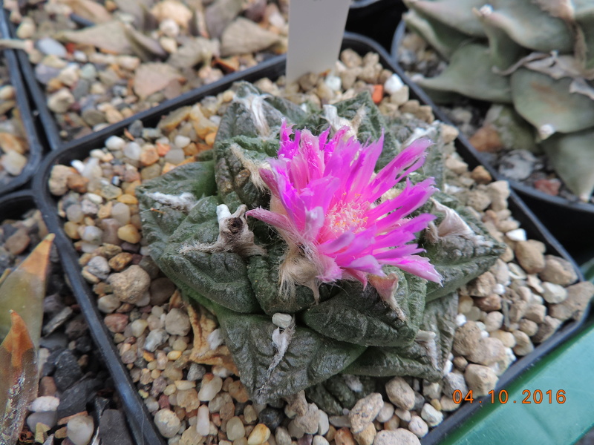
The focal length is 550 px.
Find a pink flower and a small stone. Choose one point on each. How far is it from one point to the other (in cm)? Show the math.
Pink flower: pixel (344, 208), depth ≈ 8.9 cm
Small stone: pixel (130, 284), depth ≈ 11.2 cm
Difference across the image ≈ 4.4 cm
Depth difference = 11.2 − 8.9 = 2.3 cm
Total distance = √(difference across the image² + depth difference²) = √(4.4² + 2.3²) = 5.0 cm
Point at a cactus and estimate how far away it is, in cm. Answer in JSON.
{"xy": [315, 297], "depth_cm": 9.2}
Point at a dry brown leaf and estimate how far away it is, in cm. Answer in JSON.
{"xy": [100, 37], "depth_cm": 16.2}
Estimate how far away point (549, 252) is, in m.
0.133
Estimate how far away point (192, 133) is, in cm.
13.9
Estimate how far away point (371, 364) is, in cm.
10.0
